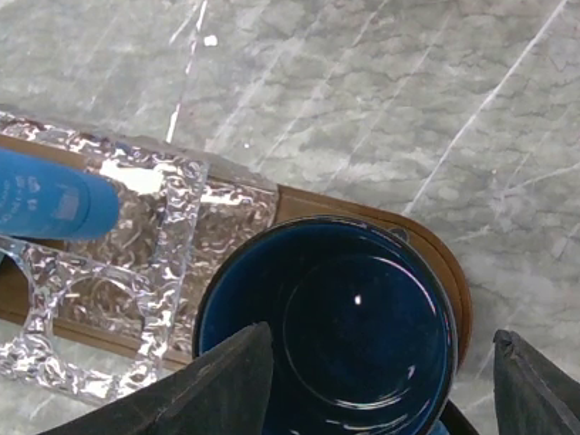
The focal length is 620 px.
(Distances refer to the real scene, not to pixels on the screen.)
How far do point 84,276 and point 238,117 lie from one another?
0.14 m

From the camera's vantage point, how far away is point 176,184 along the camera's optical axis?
22.8 cm

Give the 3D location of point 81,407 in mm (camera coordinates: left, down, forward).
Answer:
(112, 104, 354)

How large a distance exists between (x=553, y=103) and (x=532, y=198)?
0.05m

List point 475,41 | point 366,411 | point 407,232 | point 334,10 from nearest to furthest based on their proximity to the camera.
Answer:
point 366,411 < point 407,232 < point 475,41 < point 334,10

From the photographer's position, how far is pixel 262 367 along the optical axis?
139 millimetres

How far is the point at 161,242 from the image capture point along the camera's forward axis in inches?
9.00

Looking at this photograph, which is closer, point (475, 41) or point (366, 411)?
point (366, 411)

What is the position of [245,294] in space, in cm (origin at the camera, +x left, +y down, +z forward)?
(1.6, 2.9, 23.3)

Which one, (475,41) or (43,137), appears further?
(475,41)

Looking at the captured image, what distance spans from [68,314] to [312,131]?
152mm

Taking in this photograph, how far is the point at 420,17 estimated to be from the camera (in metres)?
0.32

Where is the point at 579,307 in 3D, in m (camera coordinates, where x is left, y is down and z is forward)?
(-0.142, 0.044, 0.283)

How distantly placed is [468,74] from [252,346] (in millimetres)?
226

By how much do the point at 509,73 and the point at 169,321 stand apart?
0.20m

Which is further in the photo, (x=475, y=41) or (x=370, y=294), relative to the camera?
(x=475, y=41)

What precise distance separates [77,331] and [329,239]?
9.7 centimetres

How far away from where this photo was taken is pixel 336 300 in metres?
0.28

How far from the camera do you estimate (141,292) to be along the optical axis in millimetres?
230

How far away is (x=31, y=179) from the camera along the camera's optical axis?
225 millimetres

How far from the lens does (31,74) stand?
379mm

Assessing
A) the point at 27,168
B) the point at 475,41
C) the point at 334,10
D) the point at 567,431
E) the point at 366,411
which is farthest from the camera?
the point at 334,10

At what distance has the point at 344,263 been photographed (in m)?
0.27
